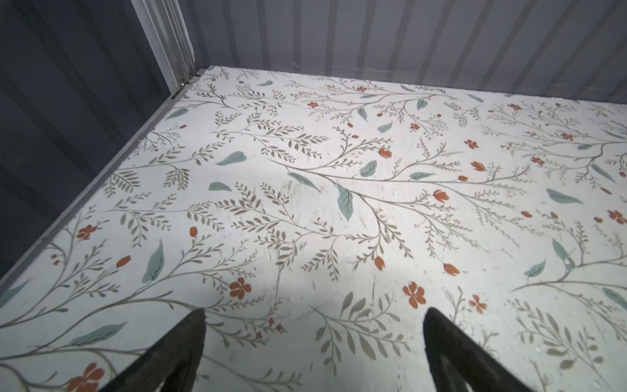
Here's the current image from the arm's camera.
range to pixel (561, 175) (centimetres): 24.9
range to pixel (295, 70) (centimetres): 40.7
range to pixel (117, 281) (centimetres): 15.8
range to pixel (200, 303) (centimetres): 15.2
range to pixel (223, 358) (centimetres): 13.4
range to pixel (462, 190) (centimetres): 22.8
